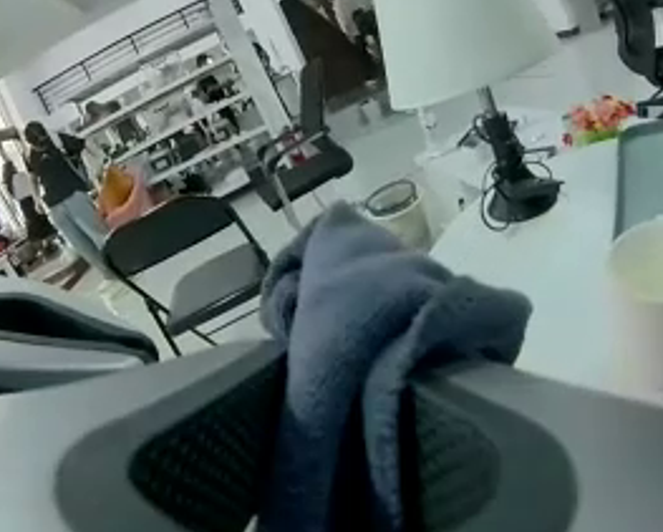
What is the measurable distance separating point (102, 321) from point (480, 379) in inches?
5.98

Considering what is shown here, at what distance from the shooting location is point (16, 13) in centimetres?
237.4

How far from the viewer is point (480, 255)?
443 mm

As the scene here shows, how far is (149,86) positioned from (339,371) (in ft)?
13.84

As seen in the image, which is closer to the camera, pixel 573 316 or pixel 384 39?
pixel 573 316

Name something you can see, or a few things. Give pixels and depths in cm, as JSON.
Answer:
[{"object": "cloth", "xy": [344, 442], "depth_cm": 9.8}]

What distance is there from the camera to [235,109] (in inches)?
143.44

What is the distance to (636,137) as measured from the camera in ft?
1.48

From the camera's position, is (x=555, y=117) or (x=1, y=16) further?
(x=1, y=16)

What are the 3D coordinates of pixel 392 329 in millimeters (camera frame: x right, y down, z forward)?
(14, 15, 90)

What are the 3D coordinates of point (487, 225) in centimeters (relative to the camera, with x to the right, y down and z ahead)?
(20.3, -4.6, 47.8)

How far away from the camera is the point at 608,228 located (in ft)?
1.18

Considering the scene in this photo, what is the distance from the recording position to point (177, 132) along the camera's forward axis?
11.656 ft

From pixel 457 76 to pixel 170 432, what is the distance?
14.37 inches

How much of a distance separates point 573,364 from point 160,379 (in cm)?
29.9

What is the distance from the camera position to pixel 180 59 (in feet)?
10.93

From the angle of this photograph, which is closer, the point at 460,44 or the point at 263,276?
the point at 460,44

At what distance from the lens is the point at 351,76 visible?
14.863 feet
